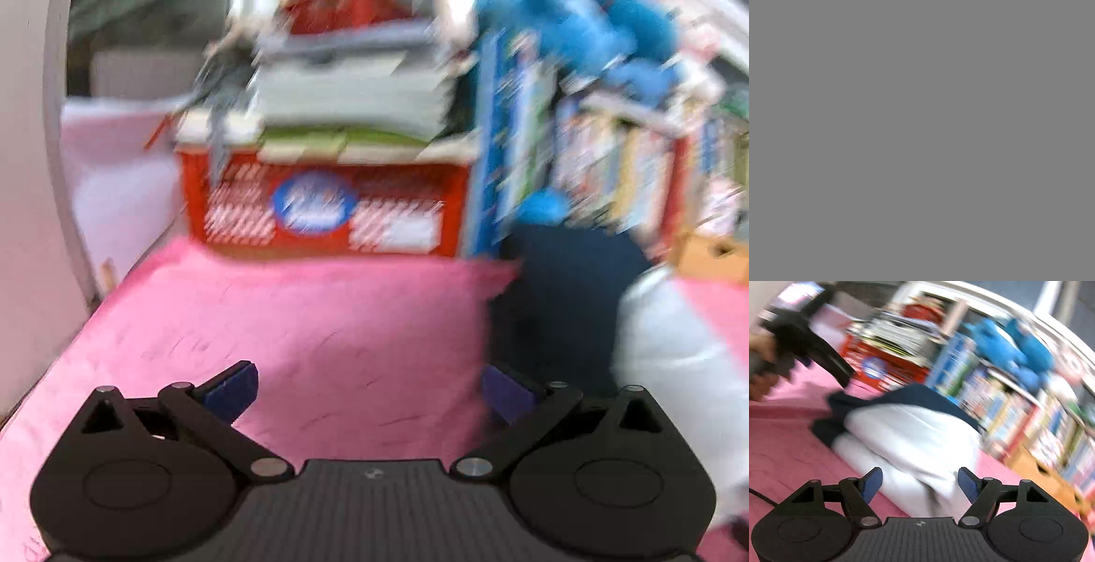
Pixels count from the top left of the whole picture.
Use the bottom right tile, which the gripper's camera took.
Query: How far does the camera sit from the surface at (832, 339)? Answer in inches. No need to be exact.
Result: 21
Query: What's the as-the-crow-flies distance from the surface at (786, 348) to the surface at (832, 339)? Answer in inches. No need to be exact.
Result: 19
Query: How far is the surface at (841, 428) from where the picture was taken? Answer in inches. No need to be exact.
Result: 9
